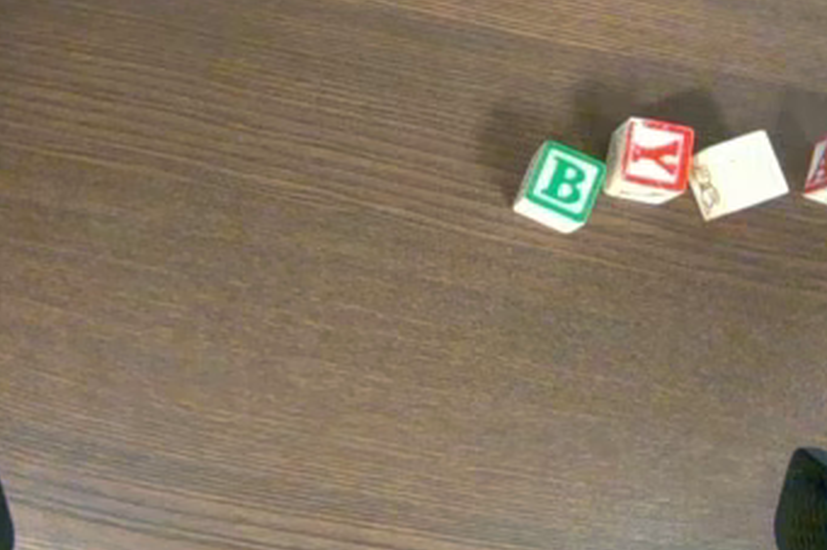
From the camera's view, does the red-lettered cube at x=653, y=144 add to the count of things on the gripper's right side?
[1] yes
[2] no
1
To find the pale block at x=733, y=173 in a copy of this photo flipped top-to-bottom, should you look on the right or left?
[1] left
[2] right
2
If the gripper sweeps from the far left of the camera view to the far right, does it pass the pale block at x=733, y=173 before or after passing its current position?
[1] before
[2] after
2
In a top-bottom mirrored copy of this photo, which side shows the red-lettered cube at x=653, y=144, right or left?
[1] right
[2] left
1
